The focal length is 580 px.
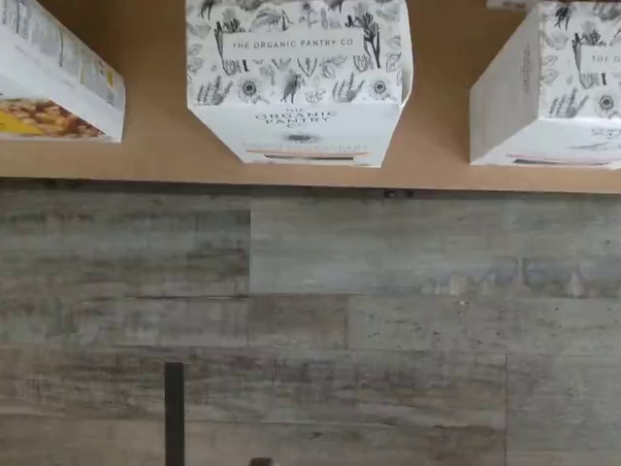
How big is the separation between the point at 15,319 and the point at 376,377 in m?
0.360

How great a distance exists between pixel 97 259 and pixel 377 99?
1.230 feet

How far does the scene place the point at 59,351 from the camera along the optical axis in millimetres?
578

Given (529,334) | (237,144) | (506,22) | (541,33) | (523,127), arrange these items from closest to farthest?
(541,33)
(523,127)
(237,144)
(506,22)
(529,334)

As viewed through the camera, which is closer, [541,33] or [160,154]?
[541,33]

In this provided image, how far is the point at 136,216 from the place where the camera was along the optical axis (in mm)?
581

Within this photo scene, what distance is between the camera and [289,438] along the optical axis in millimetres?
564

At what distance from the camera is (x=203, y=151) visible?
0.507 m

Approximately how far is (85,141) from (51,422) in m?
0.279

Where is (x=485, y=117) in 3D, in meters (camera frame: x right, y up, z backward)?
(0.124, 0.093, -0.436)

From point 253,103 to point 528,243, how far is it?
345mm

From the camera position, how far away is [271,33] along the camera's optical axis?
0.316 meters

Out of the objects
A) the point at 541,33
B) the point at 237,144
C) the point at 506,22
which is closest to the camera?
the point at 541,33

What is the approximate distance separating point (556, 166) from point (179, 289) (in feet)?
1.181

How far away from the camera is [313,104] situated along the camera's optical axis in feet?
1.054

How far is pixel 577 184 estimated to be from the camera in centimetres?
49.2

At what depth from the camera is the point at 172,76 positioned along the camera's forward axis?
20.07 inches

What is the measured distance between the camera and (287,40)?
31.5 centimetres

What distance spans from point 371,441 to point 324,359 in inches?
3.47

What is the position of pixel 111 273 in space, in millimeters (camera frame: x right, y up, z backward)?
(-205, -29, -579)

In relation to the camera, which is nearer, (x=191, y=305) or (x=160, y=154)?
(x=160, y=154)

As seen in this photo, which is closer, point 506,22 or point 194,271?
point 506,22

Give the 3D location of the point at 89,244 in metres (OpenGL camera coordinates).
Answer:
(-0.226, 0.000, -0.581)
